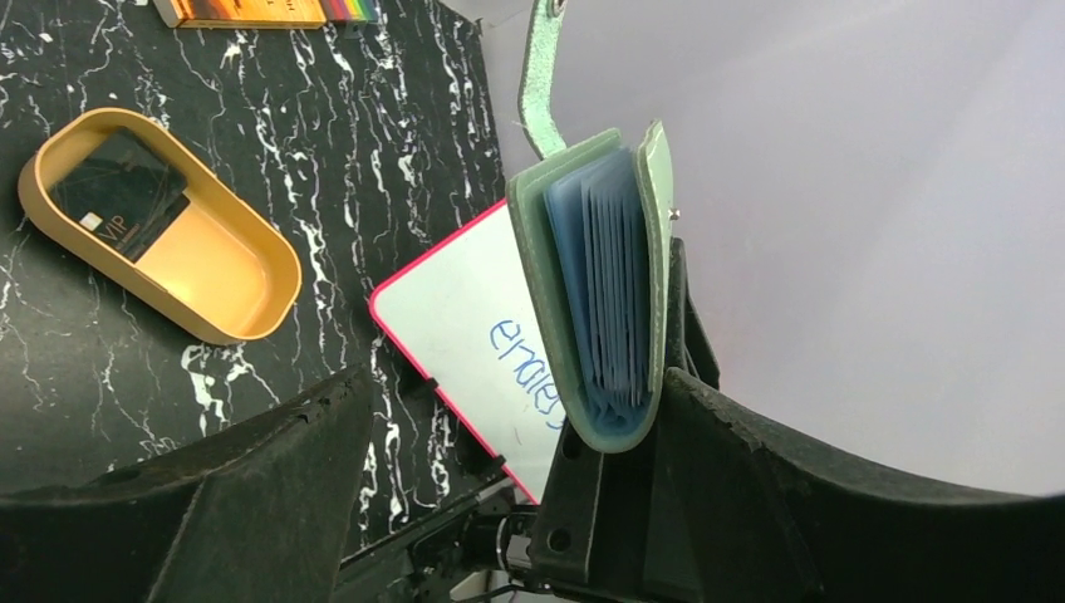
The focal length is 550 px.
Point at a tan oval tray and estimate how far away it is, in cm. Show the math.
Position in the image: (216, 275)
Edge pixels: (123, 287), (206, 167)
Apparent size = √((206 − 123)² + (287 − 167)²) = 146 px
Actual size ≈ 10.9 cm
Distance from the camera = focal length × actual size ÷ apparent size = 550 × 10.9 ÷ 146 = 41.1 cm
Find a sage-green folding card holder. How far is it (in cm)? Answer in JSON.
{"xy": [567, 358], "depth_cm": 13.8}
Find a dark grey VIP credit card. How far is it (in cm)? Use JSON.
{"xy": [119, 194], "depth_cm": 37.8}
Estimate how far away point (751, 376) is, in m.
0.739
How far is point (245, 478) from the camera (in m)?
0.079
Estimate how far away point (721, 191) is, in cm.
75.5
